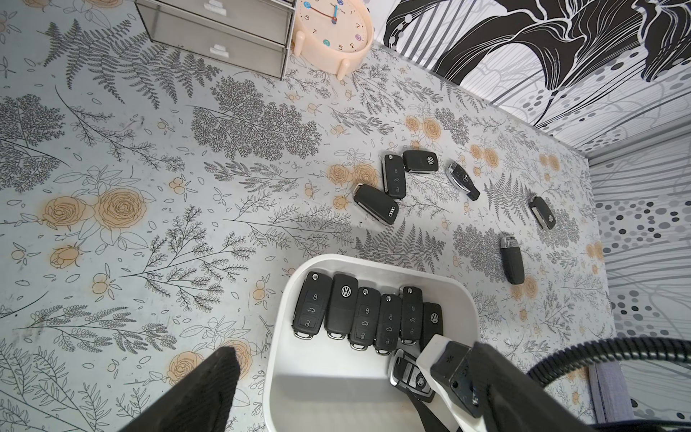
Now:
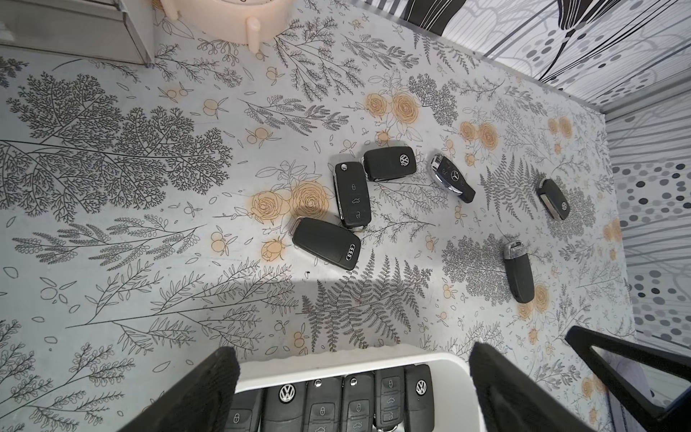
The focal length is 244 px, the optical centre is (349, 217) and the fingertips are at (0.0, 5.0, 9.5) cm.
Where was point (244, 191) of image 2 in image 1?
[326, 162]
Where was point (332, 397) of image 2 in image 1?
[373, 304]
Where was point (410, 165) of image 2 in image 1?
[434, 165]
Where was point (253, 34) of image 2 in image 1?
[344, 69]
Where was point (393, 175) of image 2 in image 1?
[422, 169]
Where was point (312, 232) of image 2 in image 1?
[367, 193]
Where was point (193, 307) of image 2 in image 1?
[291, 226]
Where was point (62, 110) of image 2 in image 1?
[235, 97]
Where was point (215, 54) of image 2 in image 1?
[317, 78]
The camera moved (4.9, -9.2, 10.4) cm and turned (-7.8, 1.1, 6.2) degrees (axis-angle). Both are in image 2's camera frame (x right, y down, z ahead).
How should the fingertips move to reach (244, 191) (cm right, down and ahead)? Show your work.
Match in image 1: (326, 162)
Lens distortion: small
Without the rotation = (326, 162) rotated by (7.8, -1.1, -6.2) degrees = (312, 129)
Disparity in x = 312 − 244 = 68 px
Pixels from centre = 312 − 349 = -37 px
Depth = (focal length × move right − pixels from centre × move ahead) ÷ disparity = (244 × 4.9 − (-37) × 10.4) ÷ 68 = (1195.6 − (-384.8)) ÷ 68 = 1580.4 ÷ 68 = 23.2 cm
Right of the camera ≈ -10.0 cm
Down from the camera ≈ -2.3 cm
Offset = (right, down, depth) − fingertips = (-10.0, -2.3, 23.2) − (0.0, 5.0, 9.5) = (-10.0, -7.3, 13.7) cm
If I closed now, would that point be between the fingertips? no
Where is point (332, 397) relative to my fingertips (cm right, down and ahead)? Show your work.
Match in image 1: (373, 304)
Lens distortion: small
Without the rotation = (373, 304) rotated by (7.8, -1.1, -6.2) degrees = (375, 265)
Disparity in y = 265 − 397 = -132 px
Pixels from centre = 265 − 217 = 48 px
Depth = (focal length × move down − pixels from centre × move ahead) ÷ disparity = (244 × (-9.2) − 48 × 10.4) ÷ (-132) = (-2244.8 − 499.2) ÷ (-132) = -2744 ÷ (-132) = 20.8 cm
Right of the camera ≈ -1.5 cm
Down from the camera ≈ 14.5 cm
Offset = (right, down, depth) − fingertips = (-1.5, 14.5, 20.8) − (0.0, 5.0, 9.5) = (-1.5, 9.5, 11.3) cm
If I closed now, would that point be between the fingertips? no
